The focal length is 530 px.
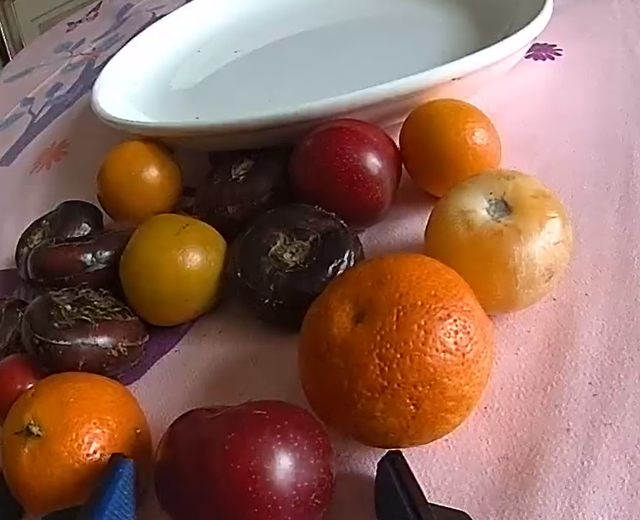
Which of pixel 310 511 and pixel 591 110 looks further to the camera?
pixel 591 110

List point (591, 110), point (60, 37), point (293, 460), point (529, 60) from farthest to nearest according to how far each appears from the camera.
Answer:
point (60, 37), point (529, 60), point (591, 110), point (293, 460)

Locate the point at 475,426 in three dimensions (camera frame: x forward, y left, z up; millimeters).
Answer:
(127, -41, -42)

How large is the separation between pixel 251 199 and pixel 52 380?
92mm

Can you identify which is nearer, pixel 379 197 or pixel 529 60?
pixel 379 197

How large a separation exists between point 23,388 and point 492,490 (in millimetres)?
137

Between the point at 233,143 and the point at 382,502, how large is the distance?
0.142 m

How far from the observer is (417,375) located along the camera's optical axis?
105mm

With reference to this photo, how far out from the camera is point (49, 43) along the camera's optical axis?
56.5cm

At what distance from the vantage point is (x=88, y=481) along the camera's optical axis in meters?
0.111

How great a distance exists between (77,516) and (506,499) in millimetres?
96

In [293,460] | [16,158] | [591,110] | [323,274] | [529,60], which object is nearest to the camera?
[293,460]

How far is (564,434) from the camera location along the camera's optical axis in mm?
117

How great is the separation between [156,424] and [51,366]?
37 millimetres

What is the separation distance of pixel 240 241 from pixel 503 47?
0.124 m

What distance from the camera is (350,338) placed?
111mm

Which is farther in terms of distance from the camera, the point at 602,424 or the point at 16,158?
the point at 16,158

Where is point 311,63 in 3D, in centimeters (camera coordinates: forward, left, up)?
(28.1, 0.3, 11.1)

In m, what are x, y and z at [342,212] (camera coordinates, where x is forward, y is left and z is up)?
(0.172, -0.007, 0.015)

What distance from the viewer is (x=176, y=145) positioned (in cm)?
20.7

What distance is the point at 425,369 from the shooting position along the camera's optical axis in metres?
0.105

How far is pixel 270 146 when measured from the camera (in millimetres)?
200

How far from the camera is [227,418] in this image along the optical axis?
0.344 feet
